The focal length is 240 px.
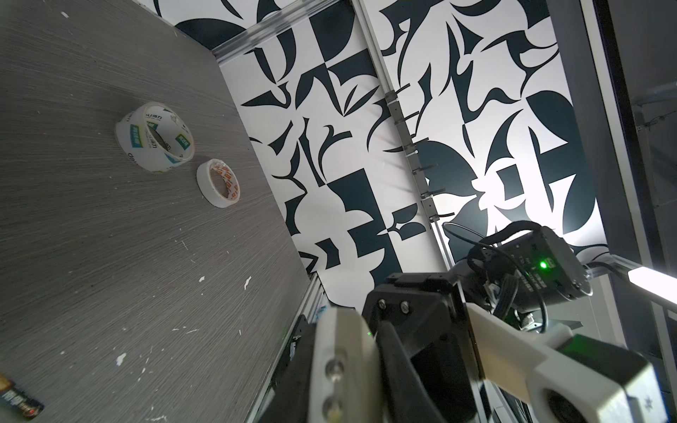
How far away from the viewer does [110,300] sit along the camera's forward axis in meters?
0.258

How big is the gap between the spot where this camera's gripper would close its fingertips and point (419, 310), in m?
0.081

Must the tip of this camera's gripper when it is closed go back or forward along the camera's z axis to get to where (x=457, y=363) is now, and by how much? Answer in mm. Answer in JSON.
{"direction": "forward", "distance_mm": 65}

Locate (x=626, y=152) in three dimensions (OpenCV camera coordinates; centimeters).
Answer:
(198.6, -32.9, 167.3)

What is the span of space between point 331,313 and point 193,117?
0.568 m

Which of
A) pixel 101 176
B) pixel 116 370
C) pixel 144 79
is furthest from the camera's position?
pixel 144 79

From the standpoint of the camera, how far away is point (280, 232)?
695mm

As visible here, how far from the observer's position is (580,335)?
132 millimetres

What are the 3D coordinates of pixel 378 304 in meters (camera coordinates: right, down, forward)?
(0.024, 0.074, 0.183)

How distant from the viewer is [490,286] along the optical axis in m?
0.219

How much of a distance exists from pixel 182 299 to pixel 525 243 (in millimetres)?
423

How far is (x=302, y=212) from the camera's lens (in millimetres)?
811

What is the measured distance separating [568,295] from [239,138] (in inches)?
28.03

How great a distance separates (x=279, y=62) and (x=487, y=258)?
771mm

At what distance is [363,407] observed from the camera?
0.061 metres

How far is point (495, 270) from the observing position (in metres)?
0.219

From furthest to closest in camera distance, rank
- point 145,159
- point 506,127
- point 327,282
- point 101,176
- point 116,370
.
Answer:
point 327,282 → point 506,127 → point 145,159 → point 101,176 → point 116,370

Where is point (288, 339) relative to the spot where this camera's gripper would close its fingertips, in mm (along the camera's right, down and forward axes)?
(-134, 245, 449)

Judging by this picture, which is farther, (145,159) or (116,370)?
(145,159)

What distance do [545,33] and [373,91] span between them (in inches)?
19.73

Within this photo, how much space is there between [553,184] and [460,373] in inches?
31.99

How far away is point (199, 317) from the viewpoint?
13.82 inches

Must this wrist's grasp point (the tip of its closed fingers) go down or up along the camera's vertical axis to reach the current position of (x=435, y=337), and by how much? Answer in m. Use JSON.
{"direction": "down", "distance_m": 0.028}

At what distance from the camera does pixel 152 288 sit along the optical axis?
30.3 cm

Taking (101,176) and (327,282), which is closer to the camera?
(101,176)

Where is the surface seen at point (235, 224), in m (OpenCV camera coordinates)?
(-0.240, 0.044, 0.508)

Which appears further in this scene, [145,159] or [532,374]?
[145,159]
